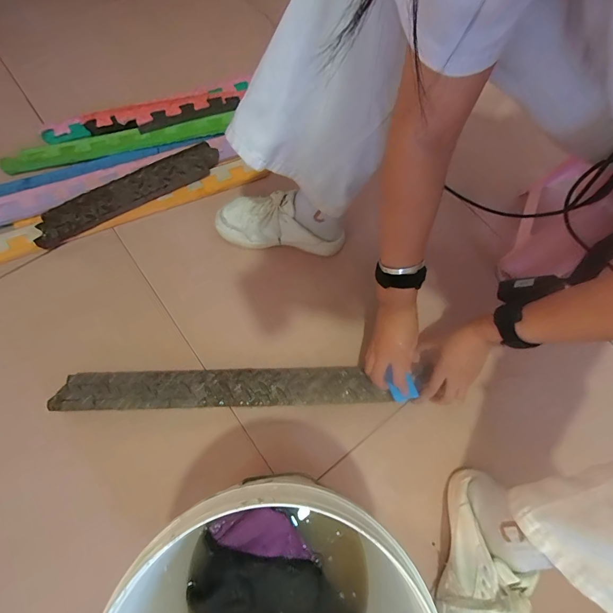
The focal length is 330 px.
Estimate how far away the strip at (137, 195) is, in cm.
60.5
